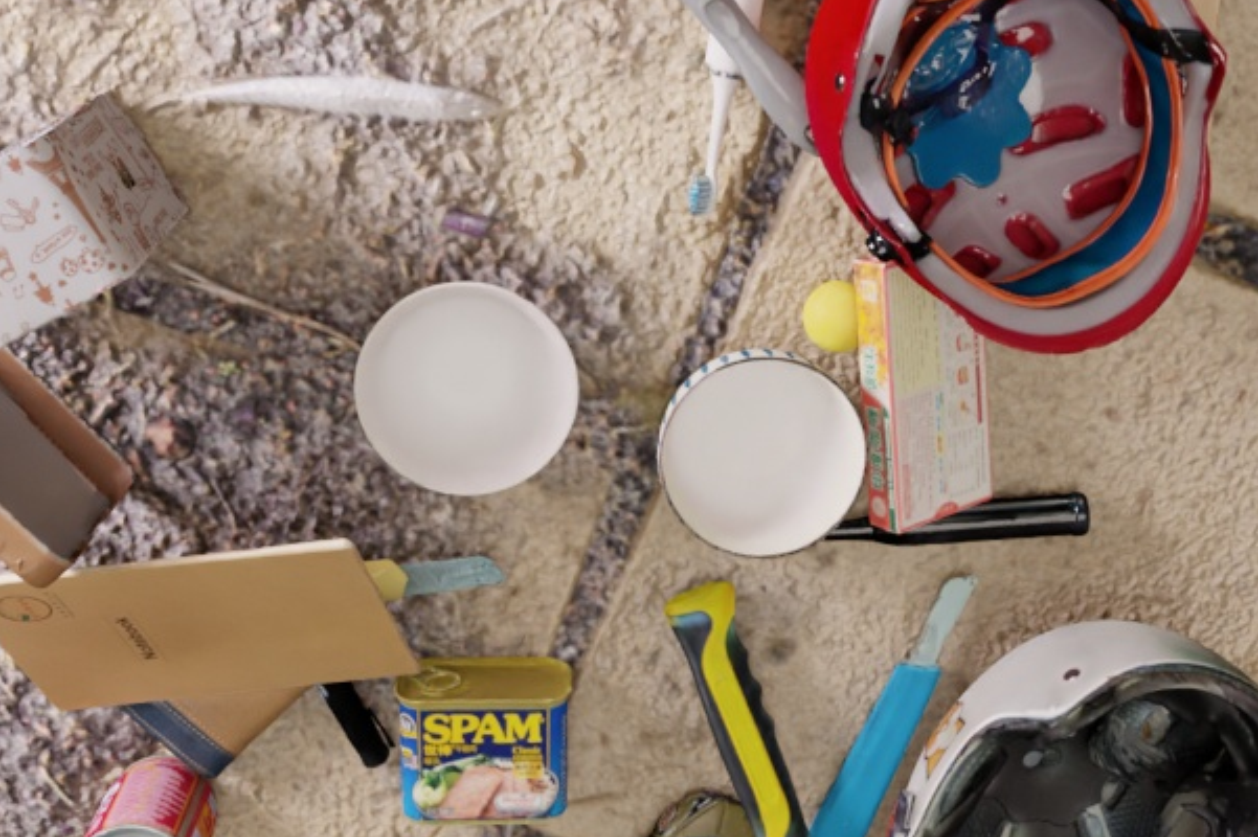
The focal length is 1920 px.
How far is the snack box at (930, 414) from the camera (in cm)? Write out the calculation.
Endpoints: (892, 265), (907, 532)
True span ≈ 15.1 cm
Span in pixels = √((907 − 892)² + (532 − 265)²) = 267 px
Depth = focal length × true span ÷ span in pixels = 1920 × 15.1 ÷ 267 = 108.6 cm
